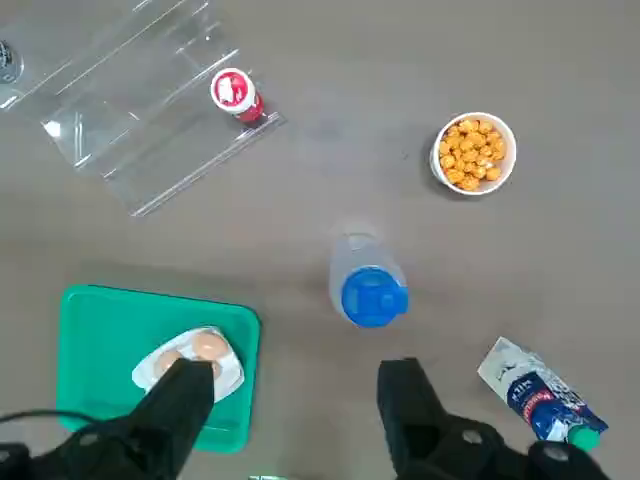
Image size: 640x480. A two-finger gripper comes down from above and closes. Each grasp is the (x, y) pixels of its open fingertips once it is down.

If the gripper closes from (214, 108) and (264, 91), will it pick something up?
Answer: Yes

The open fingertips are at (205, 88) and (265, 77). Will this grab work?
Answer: Yes

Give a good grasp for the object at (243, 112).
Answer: [[219, 116], [256, 76]]

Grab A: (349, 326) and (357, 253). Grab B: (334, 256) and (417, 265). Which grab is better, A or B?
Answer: A

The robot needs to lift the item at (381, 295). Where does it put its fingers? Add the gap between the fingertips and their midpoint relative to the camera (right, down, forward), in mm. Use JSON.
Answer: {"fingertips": [[331, 307], [408, 276]], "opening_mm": 90, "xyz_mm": [50, 52, 422]}

